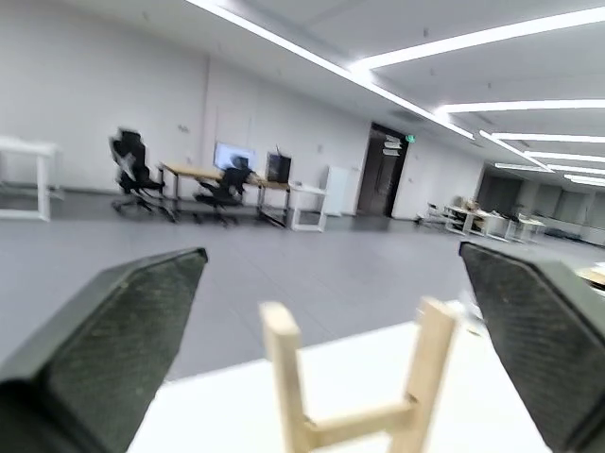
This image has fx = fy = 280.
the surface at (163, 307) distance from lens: 7.3cm.
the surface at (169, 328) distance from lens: 7.6cm.
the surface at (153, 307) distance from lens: 6.9cm.
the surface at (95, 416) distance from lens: 5.2cm.
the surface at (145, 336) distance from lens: 6.5cm.
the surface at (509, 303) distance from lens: 7.0cm.
